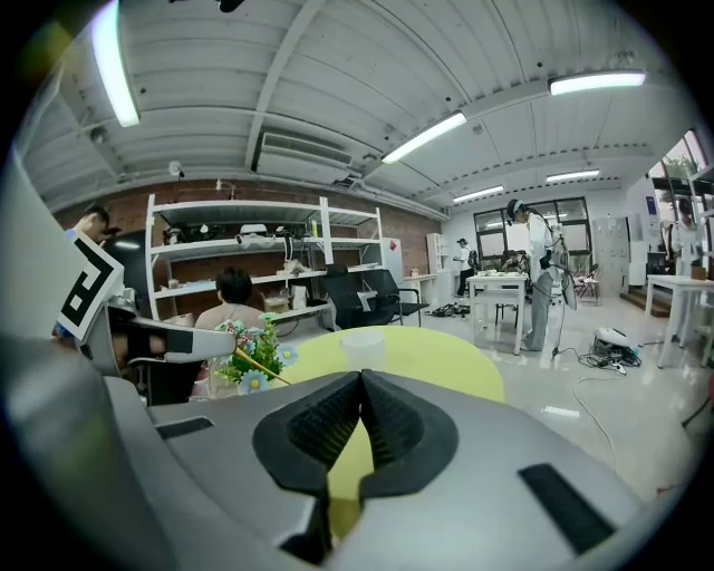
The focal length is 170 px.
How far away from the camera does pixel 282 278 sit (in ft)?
6.667

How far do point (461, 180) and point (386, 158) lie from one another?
8.862 feet

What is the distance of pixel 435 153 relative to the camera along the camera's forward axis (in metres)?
2.641

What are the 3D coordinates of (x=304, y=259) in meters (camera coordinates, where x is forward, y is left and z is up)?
(2.894, 0.998, 0.483)

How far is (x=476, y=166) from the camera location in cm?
295.4

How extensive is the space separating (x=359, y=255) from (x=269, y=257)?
6.011ft

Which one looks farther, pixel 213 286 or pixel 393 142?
pixel 393 142

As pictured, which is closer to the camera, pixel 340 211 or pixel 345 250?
pixel 340 211

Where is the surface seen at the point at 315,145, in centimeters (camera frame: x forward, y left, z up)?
(204.5, 67.2, 210.2)

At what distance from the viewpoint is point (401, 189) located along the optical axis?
4238mm

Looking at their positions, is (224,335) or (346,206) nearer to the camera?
(224,335)

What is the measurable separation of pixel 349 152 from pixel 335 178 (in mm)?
563

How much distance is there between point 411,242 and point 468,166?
101.17 inches

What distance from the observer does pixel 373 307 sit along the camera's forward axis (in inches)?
109.56

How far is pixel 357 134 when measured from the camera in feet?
7.054

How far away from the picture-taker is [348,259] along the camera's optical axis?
11.335 ft

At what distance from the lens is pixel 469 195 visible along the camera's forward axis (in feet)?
12.590

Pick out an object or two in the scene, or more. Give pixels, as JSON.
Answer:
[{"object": "spoon", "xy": [249, 359]}]
